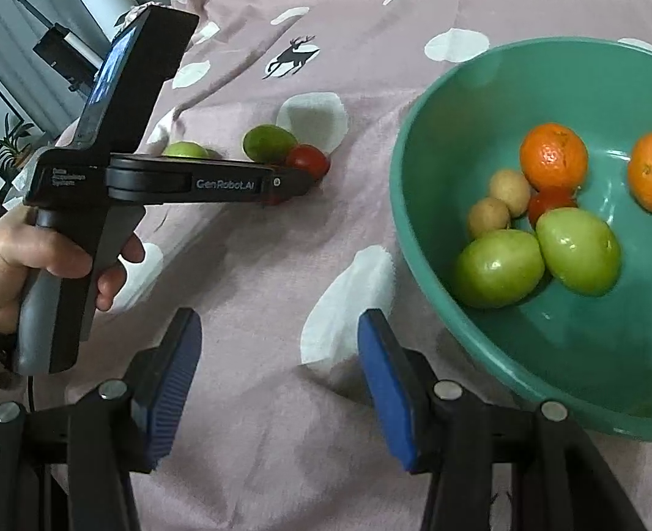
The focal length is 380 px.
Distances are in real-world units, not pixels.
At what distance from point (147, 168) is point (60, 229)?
0.058 meters

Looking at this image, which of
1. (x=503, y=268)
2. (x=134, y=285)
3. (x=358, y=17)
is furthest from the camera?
(x=358, y=17)

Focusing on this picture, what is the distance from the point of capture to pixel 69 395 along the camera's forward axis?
0.223m

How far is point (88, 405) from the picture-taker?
0.065 m

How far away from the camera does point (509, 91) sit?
181mm

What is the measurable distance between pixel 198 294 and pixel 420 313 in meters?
0.151

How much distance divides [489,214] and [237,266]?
0.531 feet

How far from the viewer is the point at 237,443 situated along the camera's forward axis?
151 mm

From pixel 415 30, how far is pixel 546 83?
230mm

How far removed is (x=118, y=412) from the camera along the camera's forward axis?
6.7cm

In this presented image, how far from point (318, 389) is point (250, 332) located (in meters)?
0.084

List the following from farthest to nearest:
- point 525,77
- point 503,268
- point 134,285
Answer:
point 134,285, point 525,77, point 503,268

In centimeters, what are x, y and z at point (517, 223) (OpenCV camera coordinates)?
(10.8, -2.1, 19.1)

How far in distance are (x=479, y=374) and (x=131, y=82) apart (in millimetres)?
209

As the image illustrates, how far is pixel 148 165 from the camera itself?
0.146 metres

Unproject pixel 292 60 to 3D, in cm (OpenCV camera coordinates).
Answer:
(-3.5, -24.3, 40.0)

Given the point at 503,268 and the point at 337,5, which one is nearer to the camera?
the point at 503,268

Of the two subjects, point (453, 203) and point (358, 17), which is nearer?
point (453, 203)

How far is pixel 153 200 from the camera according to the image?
0.154 m

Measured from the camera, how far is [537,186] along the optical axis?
185 millimetres

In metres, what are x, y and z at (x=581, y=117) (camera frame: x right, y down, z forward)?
(0.162, -0.084, 0.180)

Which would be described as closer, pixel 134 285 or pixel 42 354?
pixel 42 354

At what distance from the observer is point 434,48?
318 mm
